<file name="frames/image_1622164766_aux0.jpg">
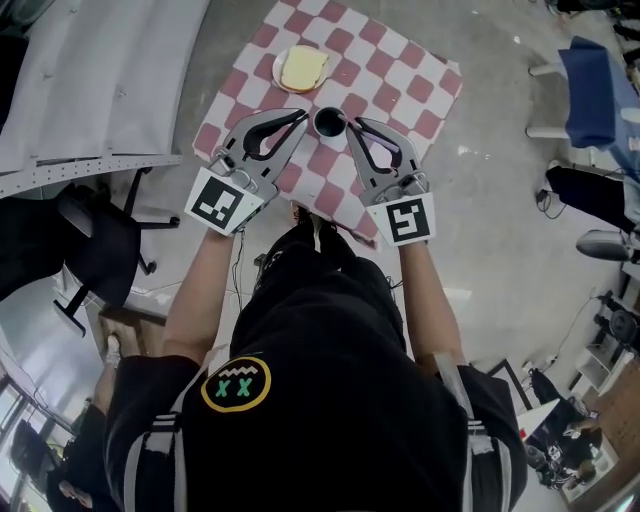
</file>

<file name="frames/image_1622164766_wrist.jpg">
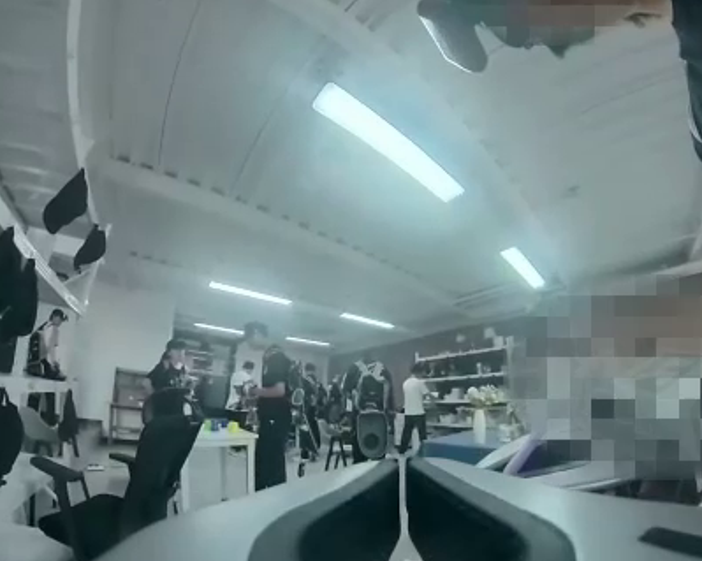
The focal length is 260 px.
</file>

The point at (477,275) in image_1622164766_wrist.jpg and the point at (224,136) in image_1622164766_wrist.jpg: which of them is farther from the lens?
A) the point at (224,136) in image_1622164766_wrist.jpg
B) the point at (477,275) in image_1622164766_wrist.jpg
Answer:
B)
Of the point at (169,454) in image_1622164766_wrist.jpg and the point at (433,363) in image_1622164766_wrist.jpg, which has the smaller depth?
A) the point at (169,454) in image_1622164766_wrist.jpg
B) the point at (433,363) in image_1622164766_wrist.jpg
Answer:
A)
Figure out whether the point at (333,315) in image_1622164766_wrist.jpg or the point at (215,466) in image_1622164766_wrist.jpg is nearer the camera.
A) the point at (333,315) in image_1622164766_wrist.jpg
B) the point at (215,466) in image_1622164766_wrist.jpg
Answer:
B)
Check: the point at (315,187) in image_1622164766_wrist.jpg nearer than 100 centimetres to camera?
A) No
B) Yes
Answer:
A)
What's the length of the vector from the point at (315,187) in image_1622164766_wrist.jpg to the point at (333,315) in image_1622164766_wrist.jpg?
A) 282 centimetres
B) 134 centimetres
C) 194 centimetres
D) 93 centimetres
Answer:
A)
